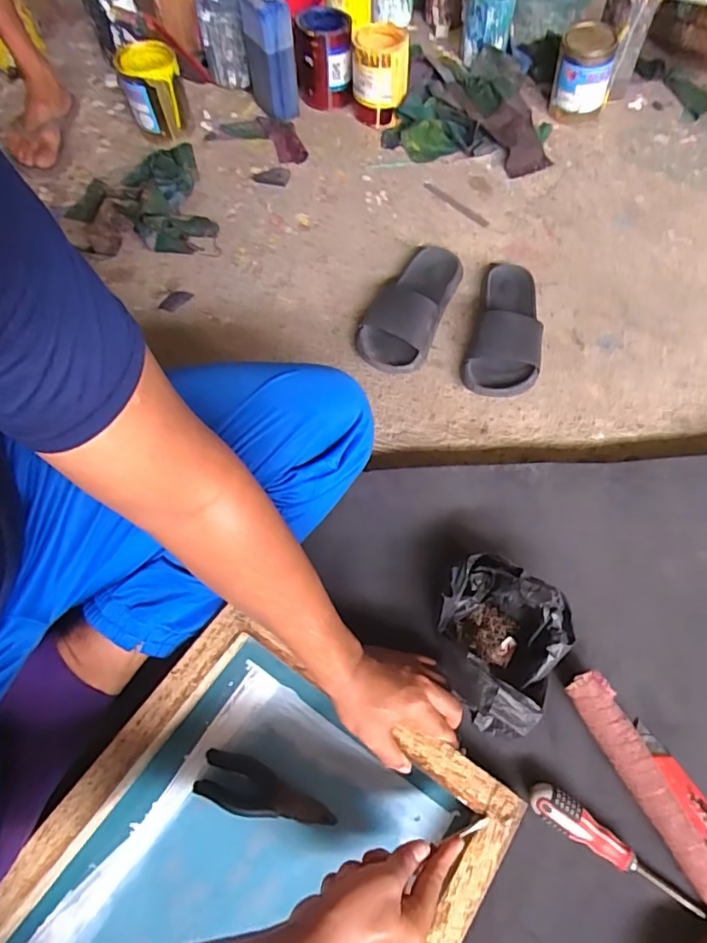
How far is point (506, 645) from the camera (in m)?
0.52
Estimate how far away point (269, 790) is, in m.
0.54
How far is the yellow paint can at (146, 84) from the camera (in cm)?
98.9
